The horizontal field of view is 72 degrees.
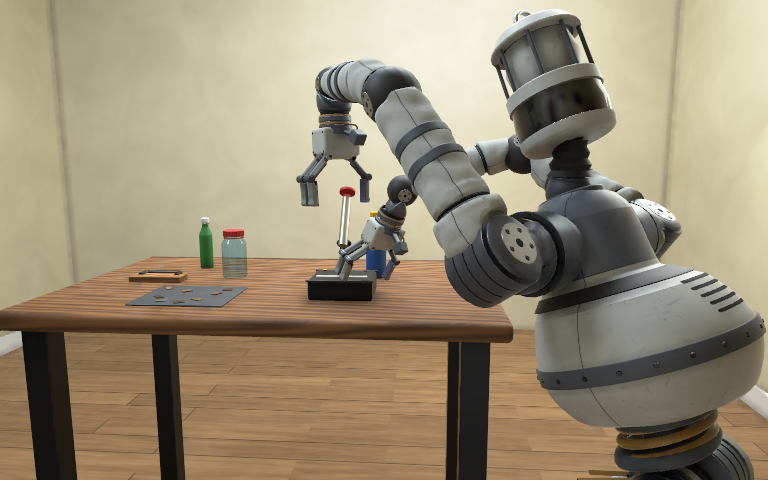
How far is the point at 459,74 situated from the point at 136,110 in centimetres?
215.0

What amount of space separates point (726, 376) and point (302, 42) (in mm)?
3263

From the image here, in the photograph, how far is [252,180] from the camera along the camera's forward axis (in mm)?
3567

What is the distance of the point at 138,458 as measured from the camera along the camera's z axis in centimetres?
202.3

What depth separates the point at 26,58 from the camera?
329.9cm

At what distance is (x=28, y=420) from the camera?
232.1 cm

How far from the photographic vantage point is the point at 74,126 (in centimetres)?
360.6

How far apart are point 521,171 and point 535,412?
1.620 metres

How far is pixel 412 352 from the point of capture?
10.320 feet

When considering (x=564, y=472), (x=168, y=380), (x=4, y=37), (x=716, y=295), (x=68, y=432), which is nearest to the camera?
(x=716, y=295)

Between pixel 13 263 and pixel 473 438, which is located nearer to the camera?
pixel 473 438

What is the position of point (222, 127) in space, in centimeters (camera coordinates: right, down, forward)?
(-107.2, -74.7, 353.1)

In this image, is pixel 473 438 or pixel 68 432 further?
pixel 68 432

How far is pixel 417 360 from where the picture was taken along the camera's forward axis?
301.9 cm

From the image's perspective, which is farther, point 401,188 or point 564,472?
point 564,472

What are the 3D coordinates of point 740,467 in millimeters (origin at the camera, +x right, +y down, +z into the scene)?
(514, 328, 766)

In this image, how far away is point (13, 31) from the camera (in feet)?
10.475

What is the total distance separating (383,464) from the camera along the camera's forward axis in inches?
78.04

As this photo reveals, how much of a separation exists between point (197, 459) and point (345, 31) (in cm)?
259.6

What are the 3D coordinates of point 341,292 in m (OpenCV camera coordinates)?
(-0.097, 0.120, 1.211)

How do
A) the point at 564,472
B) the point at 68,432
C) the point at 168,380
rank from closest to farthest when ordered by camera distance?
the point at 68,432 < the point at 168,380 < the point at 564,472

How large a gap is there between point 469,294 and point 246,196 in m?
3.114

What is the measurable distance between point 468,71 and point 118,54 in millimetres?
2299
